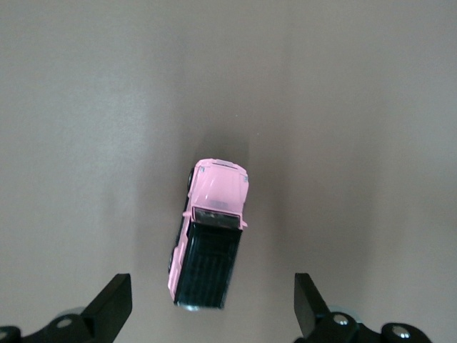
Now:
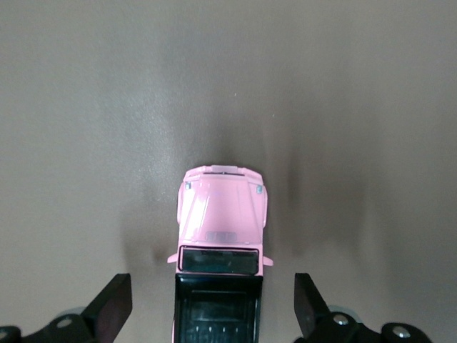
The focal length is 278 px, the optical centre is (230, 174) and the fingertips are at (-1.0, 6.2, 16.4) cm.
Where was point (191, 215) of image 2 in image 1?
[201, 188]
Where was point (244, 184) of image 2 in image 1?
[237, 174]
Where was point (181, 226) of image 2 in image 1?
[193, 194]
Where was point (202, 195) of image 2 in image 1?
[210, 177]
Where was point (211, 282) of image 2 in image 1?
[211, 230]
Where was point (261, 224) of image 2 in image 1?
[243, 201]
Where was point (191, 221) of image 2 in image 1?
[201, 192]
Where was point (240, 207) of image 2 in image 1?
[233, 188]
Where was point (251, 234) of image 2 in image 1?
[236, 206]
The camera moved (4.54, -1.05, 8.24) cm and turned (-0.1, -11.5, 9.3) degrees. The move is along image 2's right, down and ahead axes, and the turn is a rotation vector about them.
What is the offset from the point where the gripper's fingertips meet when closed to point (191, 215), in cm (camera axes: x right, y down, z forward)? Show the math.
Same point in image 1: (201, 188)
Lens distortion: small
Without the rotation = (201, 188) rotated by (0.1, 11.5, -9.3) degrees = (259, 187)
Disparity in x = 259 − 191 = 68 px
Pixels from centre = 259 − 230 = 29 px
Depth = (focal length × move right − pixels from centre × move ahead) / disparity = (278 × 4.54 − 29 × 8.24) / 68 = (1262.12 − 238.96) / 68 = 1023.16 / 68 = 15.0 cm
Right of the camera = (x − centre x) × depth / focal length = (191 − 230) × 15.0 / 278 = -2.1 cm
Down from the camera = (y − centre y) × depth / focal length = (215 − 174) × 15.0 / 278 = 2.2 cm
Offset = (right, down, depth) − fingertips = (-2.1, 2.2, 15.0) − (-1.0, 6.2, 16.4) = (-1.1, -4.0, -1.4) cm
Is that point where the fingertips would close? no
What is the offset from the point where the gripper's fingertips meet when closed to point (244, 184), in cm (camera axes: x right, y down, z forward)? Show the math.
Same point in image 1: (237, 174)
Lens distortion: small
Without the rotation = (237, 174) rotated by (0.1, 11.5, -9.3) degrees = (293, 168)
Disparity in x = 293 − 244 = 49 px
Pixels from centre = 293 − 230 = 63 px
Depth = (focal length × move right − pixels from centre × move ahead) / disparity = (278 × 4.54 − 63 × 8.24) / 49 = (1262.12 − 519.12) / 49 = 743 / 49 = 15.2 cm
Right of the camera = (x − centre x) × depth / focal length = (244 − 230) × 15.2 / 278 = 0.8 cm
Down from the camera = (y − centre y) × depth / focal length = (184 − 174) × 15.2 / 278 = 0.5 cm
Offset = (right, down, depth) − fingertips = (0.8, 0.5, 15.2) − (-1.0, 6.2, 16.4) = (1.8, -5.7, -1.2) cm
Is that point where the fingertips would close? no
